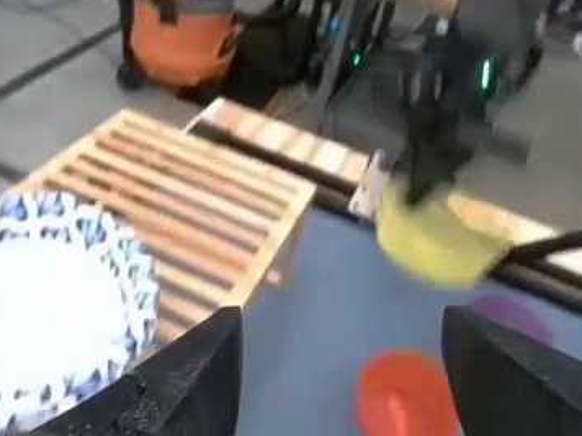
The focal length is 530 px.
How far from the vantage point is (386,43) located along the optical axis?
294.4 centimetres

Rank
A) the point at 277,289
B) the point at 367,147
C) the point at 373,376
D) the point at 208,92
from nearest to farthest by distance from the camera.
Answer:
1. the point at 373,376
2. the point at 277,289
3. the point at 367,147
4. the point at 208,92

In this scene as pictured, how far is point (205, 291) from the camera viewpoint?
18.46 inches

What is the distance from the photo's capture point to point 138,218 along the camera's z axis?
0.52 metres

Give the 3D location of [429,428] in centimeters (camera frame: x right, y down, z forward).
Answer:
(15.6, 23.8, 58.7)

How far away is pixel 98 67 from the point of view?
2.63 meters

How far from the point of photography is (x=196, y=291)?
46.7cm

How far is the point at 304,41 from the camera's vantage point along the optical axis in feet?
9.15

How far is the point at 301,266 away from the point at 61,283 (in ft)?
1.28

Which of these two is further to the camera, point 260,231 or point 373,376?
point 373,376

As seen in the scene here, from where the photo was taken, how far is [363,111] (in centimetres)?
238.2

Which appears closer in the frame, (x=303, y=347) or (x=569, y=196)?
(x=303, y=347)

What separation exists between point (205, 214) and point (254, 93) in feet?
7.20

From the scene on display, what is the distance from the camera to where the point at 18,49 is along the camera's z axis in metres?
2.61

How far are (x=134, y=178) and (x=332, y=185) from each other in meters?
0.41

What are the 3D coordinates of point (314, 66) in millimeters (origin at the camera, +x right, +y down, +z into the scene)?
(123, -783, 2767)

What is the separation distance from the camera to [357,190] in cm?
88.6

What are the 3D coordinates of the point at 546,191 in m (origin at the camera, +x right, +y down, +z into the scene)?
(1.241, -0.126, 2.555)

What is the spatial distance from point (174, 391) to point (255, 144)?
881 millimetres

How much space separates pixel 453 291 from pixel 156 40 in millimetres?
1989

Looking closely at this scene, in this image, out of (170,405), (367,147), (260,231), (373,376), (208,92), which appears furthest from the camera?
(208,92)

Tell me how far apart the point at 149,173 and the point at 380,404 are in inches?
14.36
